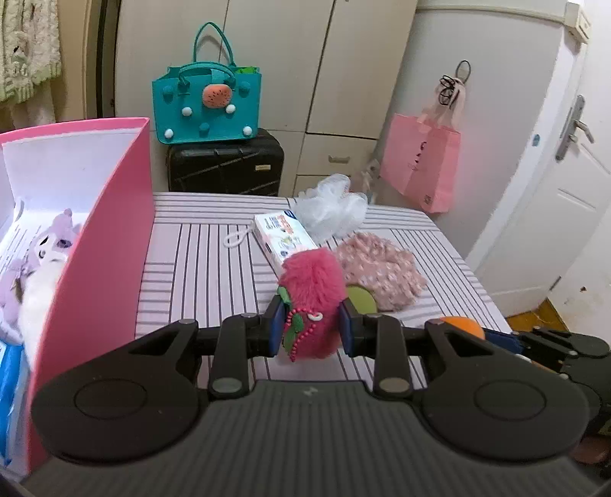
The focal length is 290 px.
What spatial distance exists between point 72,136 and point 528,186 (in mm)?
960

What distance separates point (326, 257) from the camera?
0.503ft

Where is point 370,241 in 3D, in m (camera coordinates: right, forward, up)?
(0.058, 0.258, -0.005)

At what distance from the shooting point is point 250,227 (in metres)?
0.30

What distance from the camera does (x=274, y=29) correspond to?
2.458 ft

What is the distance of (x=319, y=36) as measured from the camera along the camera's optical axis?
2.660 ft

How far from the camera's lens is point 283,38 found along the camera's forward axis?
2.565 feet

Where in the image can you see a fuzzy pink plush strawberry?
(311, 294)

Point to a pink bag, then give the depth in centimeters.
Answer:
[420, 164], 84.9 centimeters

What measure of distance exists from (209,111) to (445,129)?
679 millimetres

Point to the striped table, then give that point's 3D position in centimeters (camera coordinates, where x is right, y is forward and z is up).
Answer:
[199,268], at (-9.8, 24.2, -2.9)

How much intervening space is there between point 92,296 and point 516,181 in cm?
84.8

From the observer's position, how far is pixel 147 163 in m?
0.23

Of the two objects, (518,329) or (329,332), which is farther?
(518,329)

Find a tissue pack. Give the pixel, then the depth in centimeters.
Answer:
[283,237], 26.7 centimeters

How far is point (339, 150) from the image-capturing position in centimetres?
115.7

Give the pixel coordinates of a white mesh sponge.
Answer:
(332, 208)

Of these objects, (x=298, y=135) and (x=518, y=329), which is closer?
(x=298, y=135)

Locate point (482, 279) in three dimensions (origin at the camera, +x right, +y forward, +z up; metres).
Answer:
(0.619, 0.869, -0.157)

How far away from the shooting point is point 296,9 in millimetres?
721

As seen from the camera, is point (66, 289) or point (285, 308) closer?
point (66, 289)

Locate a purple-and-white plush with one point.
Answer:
(42, 260)

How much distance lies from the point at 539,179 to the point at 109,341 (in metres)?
0.95
